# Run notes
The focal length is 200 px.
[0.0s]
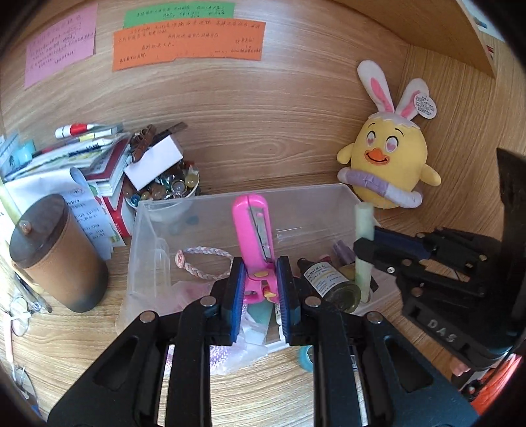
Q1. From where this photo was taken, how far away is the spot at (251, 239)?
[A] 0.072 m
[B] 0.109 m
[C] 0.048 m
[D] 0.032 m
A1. B

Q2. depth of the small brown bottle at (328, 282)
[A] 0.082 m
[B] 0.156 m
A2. B

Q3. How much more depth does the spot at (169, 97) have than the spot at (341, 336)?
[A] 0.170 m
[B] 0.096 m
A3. A

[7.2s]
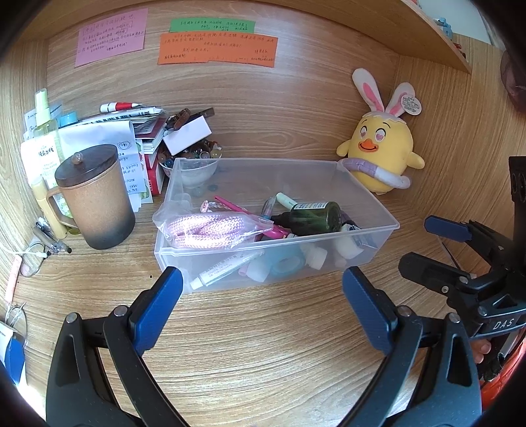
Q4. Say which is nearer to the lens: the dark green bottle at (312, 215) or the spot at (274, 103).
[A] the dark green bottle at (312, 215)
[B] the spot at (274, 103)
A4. A

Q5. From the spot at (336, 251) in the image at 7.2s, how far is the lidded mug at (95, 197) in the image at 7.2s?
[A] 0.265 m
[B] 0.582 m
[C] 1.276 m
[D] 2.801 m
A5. A

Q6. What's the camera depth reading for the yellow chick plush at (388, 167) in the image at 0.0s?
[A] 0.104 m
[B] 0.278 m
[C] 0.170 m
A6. B

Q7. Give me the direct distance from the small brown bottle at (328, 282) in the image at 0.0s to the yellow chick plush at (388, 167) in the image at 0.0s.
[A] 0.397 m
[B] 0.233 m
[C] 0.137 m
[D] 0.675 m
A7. B

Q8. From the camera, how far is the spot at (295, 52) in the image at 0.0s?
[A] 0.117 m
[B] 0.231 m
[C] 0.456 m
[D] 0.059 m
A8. B

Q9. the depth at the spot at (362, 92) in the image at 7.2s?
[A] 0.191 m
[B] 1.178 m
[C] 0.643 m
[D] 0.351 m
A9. D

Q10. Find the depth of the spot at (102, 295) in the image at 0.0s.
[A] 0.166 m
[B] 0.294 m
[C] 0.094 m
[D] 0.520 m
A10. A

